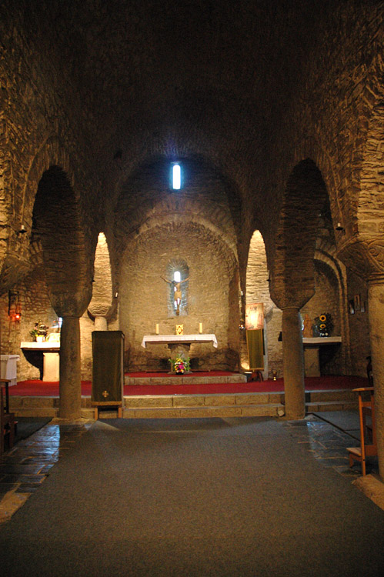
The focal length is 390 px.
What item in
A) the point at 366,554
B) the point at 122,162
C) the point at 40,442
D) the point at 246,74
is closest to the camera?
the point at 366,554

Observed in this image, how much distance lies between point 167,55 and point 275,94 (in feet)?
8.67

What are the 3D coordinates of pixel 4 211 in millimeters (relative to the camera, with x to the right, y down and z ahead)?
(-2055, -847, 4305)

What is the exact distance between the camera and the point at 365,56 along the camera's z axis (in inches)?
157

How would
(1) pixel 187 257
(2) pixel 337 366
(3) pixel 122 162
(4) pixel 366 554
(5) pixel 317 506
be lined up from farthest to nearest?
(1) pixel 187 257 > (2) pixel 337 366 > (3) pixel 122 162 > (5) pixel 317 506 > (4) pixel 366 554

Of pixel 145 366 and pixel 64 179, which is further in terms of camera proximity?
pixel 145 366

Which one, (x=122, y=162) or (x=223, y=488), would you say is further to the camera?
(x=122, y=162)

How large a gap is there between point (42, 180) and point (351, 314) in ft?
34.0

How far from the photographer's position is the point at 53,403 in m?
8.59

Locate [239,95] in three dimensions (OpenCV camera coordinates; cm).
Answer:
(104, -423, 859)

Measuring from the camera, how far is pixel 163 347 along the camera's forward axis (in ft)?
49.7

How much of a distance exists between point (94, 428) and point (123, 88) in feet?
22.6

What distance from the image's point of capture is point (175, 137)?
11.7 m

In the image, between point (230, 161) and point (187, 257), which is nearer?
point (230, 161)

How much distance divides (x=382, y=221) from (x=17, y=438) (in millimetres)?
6211

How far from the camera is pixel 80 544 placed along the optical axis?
10.5 feet

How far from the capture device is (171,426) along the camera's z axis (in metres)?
7.32

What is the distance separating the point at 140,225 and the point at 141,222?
136 mm

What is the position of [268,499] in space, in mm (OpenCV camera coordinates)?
(783, 2172, 4043)

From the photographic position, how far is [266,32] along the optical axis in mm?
6512

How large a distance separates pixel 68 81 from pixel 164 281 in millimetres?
10084

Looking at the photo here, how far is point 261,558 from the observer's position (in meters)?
2.98

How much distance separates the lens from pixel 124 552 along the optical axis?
308 cm
